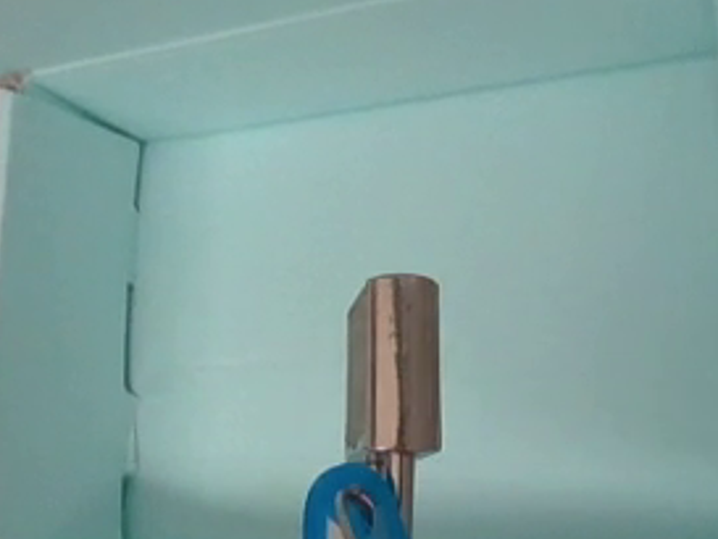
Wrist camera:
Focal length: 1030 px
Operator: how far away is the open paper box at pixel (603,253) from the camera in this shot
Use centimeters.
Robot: It's roughly 20.2 cm from the lens.
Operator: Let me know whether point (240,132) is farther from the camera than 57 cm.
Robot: Nope.
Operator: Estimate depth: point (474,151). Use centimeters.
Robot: Maybe 21.8 cm.
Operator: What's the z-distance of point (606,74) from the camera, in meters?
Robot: The camera is 0.209 m from point (606,74).
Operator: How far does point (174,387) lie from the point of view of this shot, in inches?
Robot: Maybe 9.5 in.
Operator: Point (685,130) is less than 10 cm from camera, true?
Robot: Nope.
